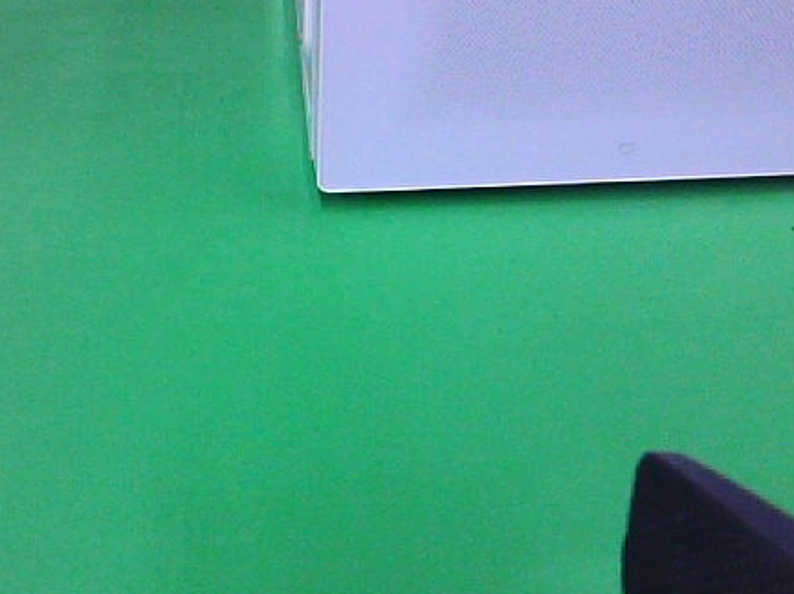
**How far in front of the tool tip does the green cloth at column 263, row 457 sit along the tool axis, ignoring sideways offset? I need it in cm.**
25.9 cm

